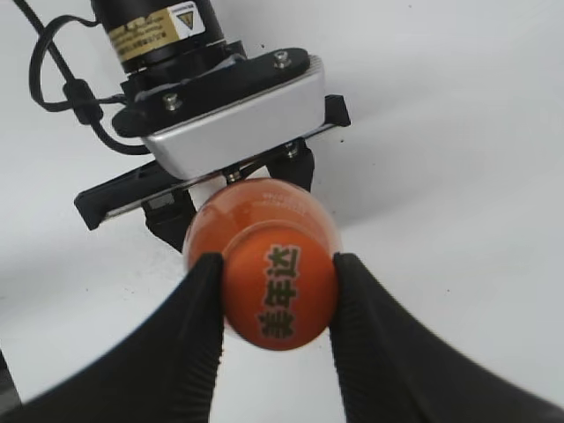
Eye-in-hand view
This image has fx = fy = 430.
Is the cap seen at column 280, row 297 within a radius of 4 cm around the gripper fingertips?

yes

